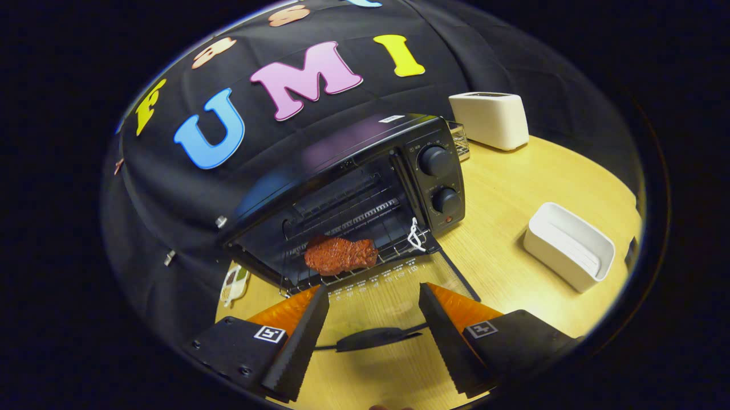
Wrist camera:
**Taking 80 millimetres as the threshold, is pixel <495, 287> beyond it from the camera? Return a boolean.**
True

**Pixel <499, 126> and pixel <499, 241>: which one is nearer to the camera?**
pixel <499, 241>

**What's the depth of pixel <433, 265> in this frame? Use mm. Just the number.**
249

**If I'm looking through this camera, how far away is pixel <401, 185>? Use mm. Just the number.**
207

